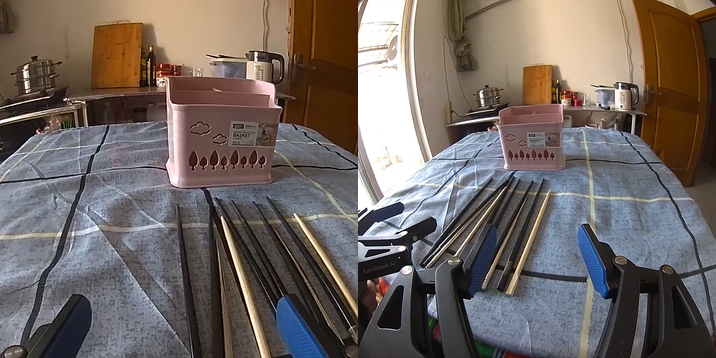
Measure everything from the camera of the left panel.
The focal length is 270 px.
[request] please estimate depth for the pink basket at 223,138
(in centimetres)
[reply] It's roughly 33.6 centimetres from the lens.
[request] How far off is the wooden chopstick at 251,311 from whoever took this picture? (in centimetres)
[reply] Somewhere near 16.8 centimetres.
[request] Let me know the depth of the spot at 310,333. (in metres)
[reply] Depth: 0.074 metres.
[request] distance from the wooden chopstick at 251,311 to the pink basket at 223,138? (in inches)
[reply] Straight line: 8.8 inches.
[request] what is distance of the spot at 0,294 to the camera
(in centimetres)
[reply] Close to 17.3 centimetres.
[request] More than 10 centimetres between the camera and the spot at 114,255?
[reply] Yes
